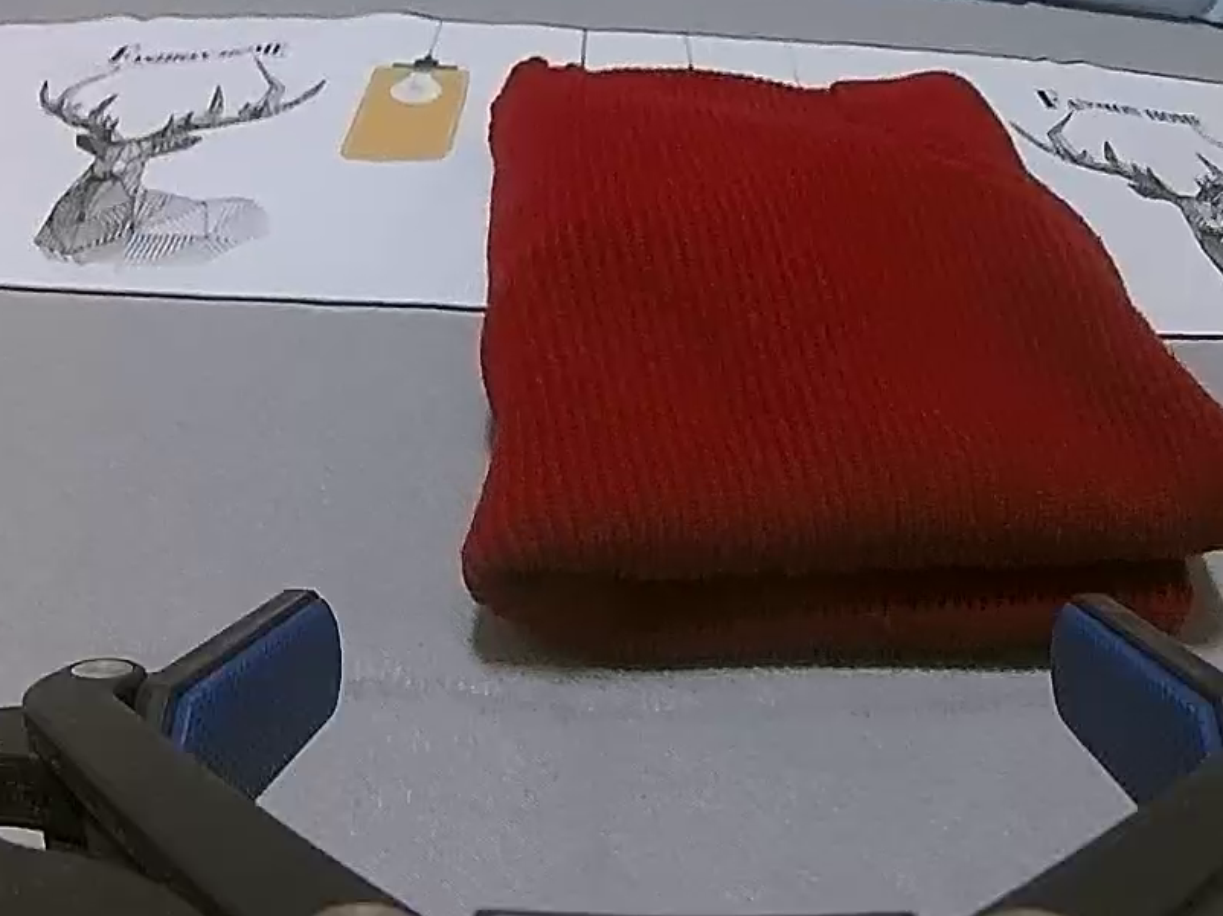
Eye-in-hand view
The physical width of the red ribbed knit garment at pixel column 824, row 381 comes out to 9 inches.
Relative to the camera, the red ribbed knit garment at pixel column 824, row 381 sits at a depth of 14 inches.
